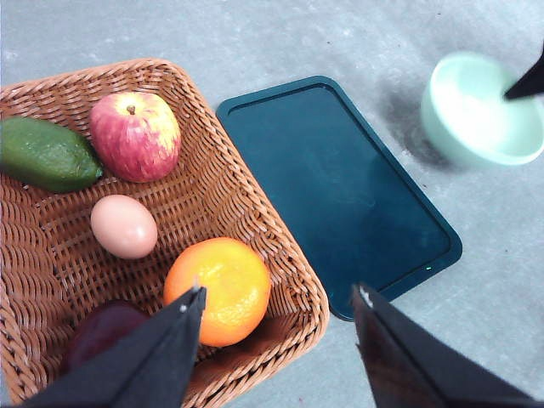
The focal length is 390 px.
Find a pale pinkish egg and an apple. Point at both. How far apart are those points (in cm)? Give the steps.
Pale pinkish egg: at (123, 225), depth: about 29.2 cm
Apple: at (134, 129), depth: about 30.2 cm
Difference across the image: about 7.4 cm
Depth difference = 30.2 - 29.2 = 1.0 cm
Distance = sqrt(difference across the image^2 + depth difference^2) = sqrt(7.4^2 + 1.0^2) = 7.5 cm
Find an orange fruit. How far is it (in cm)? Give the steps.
Position in the image: (223, 265)
Opposite edges: (184, 251), (256, 326)
Apparent span = sqrt((256 - 184)^2 + (326 - 251)^2) = 104 px
Real span: about 7.5 cm
Distance = focal length * real span / apparent span = 390 * 7.5 / 104 = 28.1 cm
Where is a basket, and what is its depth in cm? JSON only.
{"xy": [59, 274], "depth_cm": 30.2}
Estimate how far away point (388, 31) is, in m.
0.578
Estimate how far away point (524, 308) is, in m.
0.387
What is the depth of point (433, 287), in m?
0.378
